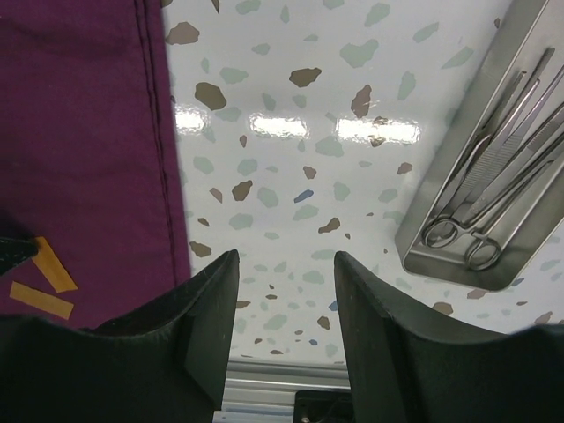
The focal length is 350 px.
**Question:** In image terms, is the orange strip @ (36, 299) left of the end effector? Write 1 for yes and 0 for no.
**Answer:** 1

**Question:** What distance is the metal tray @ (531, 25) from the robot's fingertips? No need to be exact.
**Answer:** about 6 inches

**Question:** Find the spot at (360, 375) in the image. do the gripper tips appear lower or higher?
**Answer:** higher

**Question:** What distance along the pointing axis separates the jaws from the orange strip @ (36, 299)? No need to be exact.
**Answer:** about 3 inches

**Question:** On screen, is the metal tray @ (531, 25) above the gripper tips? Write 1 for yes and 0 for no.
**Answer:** 1

